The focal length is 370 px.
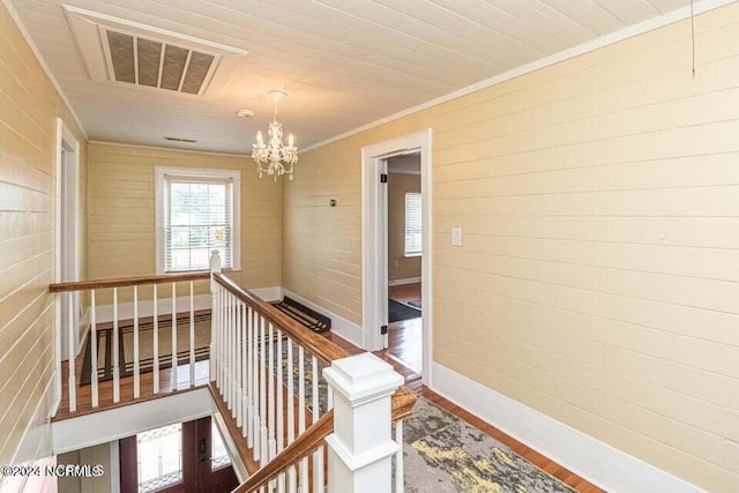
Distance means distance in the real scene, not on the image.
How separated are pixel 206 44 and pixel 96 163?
3.81 m

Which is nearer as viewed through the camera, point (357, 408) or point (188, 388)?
point (357, 408)

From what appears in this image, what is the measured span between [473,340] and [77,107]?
396 cm

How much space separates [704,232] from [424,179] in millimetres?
1917

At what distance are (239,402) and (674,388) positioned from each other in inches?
97.2

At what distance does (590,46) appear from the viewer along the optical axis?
6.65 ft

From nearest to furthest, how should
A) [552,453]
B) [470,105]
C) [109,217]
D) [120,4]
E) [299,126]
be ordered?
[120,4]
[552,453]
[470,105]
[299,126]
[109,217]

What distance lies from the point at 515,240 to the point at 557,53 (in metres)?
1.15

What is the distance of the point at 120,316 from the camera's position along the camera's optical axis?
4.94 meters

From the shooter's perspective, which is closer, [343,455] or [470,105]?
[343,455]

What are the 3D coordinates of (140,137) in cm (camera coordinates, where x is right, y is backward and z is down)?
(-284, -452, -134)

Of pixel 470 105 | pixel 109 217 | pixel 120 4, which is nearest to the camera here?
pixel 120 4

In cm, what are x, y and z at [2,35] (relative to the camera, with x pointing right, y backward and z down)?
(-165, -164, -95)

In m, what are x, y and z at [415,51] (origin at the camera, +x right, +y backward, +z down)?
(0.27, -2.15, -1.15)

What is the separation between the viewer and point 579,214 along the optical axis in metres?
2.12

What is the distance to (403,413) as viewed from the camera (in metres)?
0.95

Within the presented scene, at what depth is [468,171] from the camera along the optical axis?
9.17ft

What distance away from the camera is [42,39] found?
2.02 m

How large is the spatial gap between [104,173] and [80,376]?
2.79 metres

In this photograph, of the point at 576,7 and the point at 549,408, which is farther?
the point at 549,408

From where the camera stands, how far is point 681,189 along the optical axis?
173 centimetres

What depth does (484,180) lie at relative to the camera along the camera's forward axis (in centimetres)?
266

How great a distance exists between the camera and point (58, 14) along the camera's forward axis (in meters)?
1.77
